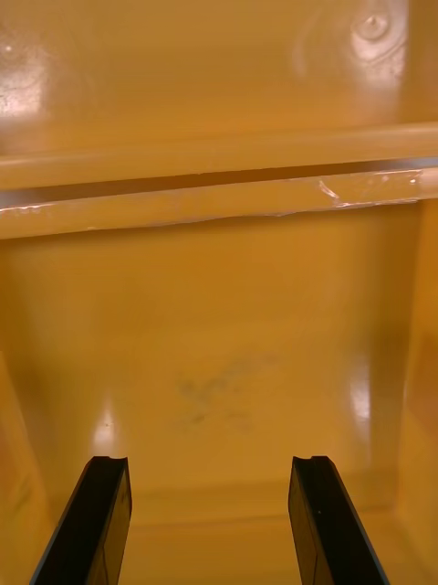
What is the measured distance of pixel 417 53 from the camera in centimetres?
20.7

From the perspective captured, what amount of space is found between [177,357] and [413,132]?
0.20m

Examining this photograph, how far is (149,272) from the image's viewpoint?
0.802 feet

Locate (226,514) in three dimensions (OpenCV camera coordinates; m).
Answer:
(0.014, 0.194, 0.313)

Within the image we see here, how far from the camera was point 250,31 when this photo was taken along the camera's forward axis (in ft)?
0.66

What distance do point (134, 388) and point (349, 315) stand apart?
0.17m

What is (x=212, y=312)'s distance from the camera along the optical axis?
25.4 centimetres

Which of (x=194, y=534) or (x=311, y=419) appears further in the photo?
(x=194, y=534)

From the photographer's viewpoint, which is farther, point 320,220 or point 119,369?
point 119,369

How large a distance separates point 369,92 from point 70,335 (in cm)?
25.0

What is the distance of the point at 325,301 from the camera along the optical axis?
25.3cm

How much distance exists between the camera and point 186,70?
0.679ft

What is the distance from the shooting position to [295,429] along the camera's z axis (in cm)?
28.6

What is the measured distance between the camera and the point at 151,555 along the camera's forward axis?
298 millimetres

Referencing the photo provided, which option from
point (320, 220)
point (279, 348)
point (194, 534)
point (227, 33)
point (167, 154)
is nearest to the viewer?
point (167, 154)

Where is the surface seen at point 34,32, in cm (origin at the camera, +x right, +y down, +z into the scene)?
(-9.9, -14.5, 19.9)

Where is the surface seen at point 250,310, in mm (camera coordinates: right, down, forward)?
(28, 13, 254)

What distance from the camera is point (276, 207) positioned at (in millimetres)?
170

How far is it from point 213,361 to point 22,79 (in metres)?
0.21

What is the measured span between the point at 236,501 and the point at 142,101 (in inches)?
12.41

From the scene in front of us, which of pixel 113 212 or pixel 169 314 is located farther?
pixel 169 314

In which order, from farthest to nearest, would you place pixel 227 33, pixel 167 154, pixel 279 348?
1. pixel 279 348
2. pixel 227 33
3. pixel 167 154

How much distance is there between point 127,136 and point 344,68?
0.13 m
